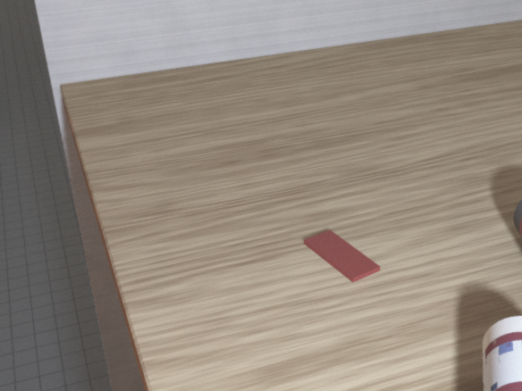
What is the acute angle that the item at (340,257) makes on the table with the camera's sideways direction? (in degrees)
58°
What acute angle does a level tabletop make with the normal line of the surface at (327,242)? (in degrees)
90°
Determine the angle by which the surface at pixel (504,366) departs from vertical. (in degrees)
52°
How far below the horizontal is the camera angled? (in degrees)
29°
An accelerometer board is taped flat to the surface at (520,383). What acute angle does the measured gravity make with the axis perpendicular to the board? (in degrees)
17°
